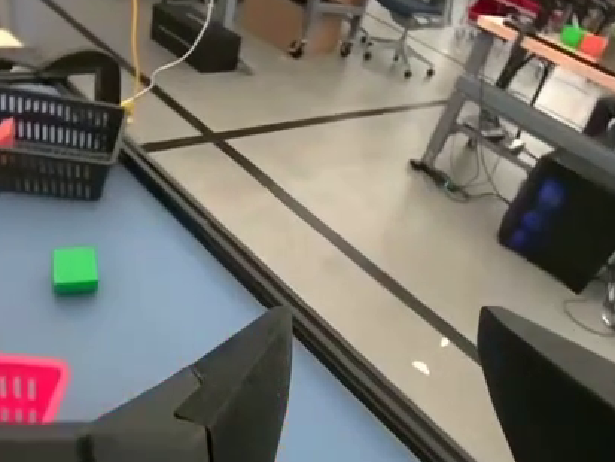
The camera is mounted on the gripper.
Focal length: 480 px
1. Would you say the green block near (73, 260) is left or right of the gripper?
Left.
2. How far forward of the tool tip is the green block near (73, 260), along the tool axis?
Approximately 232 millimeters.
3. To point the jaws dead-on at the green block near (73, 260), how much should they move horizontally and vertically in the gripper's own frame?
Left by 207 millimeters; down by 81 millimeters.
